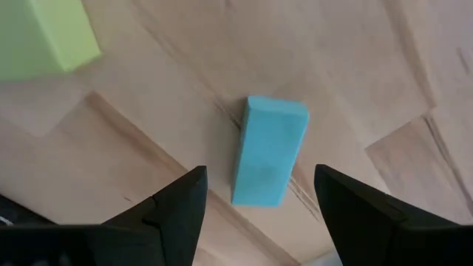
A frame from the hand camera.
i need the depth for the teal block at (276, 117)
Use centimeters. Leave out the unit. 11.2
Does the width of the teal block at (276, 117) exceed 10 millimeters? Yes
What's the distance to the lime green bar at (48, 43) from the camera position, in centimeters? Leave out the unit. 7.5
